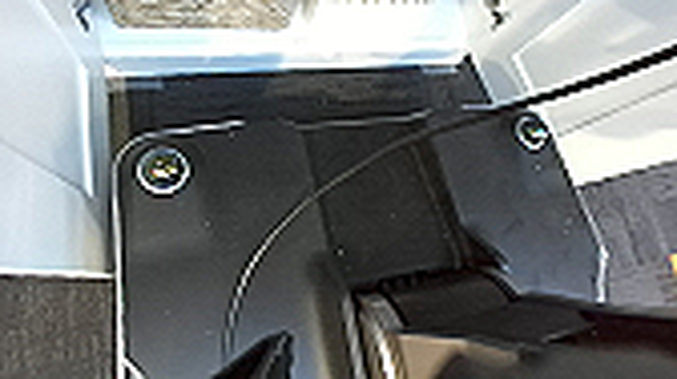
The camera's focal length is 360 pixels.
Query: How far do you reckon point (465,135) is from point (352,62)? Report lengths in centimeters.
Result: 37.7 centimeters.
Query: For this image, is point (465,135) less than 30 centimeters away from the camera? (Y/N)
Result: N.
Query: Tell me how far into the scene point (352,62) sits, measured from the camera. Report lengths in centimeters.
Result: 81.9 centimeters.
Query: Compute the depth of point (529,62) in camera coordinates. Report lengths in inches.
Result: 29.2 inches.
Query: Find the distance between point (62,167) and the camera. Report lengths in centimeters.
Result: 40.7 centimeters.
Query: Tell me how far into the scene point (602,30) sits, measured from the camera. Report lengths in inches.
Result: 23.9 inches.
